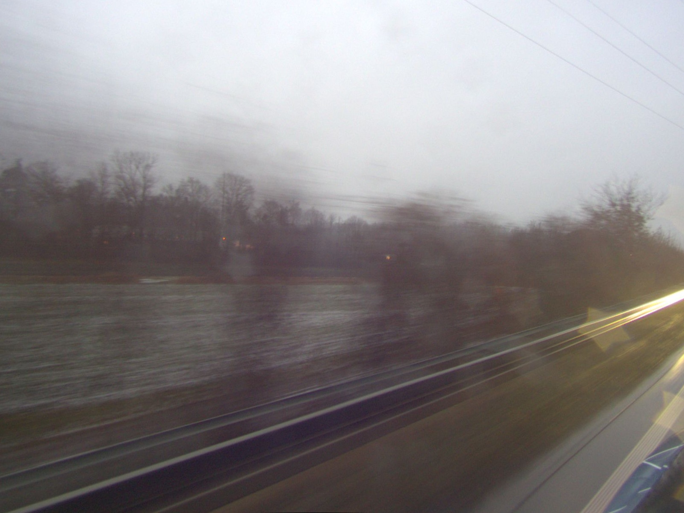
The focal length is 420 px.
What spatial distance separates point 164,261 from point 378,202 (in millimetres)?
5342

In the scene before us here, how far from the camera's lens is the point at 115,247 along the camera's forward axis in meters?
4.41

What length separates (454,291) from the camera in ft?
31.7

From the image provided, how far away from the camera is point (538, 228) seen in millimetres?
15182

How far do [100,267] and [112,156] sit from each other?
1165 millimetres

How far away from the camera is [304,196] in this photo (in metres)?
6.64

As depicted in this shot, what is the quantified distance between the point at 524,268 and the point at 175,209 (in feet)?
33.4

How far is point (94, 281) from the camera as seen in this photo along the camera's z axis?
409 cm

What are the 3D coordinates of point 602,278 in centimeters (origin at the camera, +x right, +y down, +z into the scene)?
(970, 79, 1648)

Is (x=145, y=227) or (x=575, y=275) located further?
(x=575, y=275)

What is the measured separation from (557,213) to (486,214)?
5.43m

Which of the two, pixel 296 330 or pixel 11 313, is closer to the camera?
pixel 11 313

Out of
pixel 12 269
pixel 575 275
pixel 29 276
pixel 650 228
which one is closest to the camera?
pixel 12 269

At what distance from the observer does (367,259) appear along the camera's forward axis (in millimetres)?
7690

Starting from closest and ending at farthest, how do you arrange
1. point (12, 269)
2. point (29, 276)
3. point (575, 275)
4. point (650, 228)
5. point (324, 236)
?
point (12, 269) < point (29, 276) < point (324, 236) < point (575, 275) < point (650, 228)

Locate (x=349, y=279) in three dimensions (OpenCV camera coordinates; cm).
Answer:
(12, 39, 760)

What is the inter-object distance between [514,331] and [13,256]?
1077 cm

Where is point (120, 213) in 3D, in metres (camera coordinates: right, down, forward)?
(-2.18, -0.40, 4.04)

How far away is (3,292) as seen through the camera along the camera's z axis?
3.81 m

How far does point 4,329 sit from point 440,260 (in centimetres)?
839

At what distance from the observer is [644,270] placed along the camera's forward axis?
22.3 meters

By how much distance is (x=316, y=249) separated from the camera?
768cm

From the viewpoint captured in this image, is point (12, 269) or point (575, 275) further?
point (575, 275)
